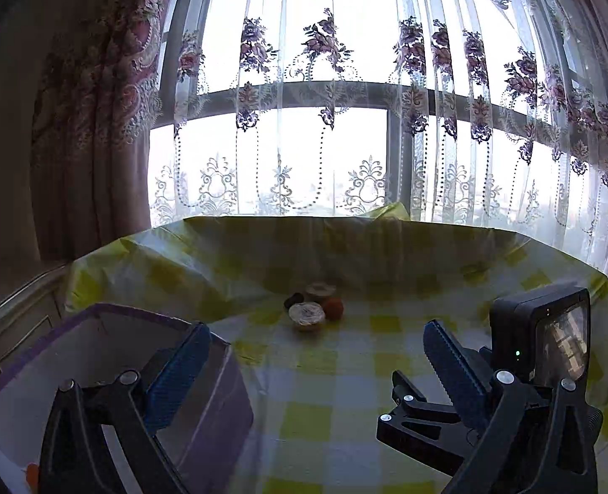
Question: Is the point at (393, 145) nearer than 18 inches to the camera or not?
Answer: no

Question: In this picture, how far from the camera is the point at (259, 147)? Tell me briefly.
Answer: Somewhere near 23.4 inches.

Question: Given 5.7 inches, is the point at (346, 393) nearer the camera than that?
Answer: no

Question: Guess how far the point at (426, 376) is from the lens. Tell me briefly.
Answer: It's 12.2 inches away.

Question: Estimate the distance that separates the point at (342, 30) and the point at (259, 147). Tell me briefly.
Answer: It's about 16.4 inches.

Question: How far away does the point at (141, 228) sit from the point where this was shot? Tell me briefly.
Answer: About 19.7 inches from the camera.

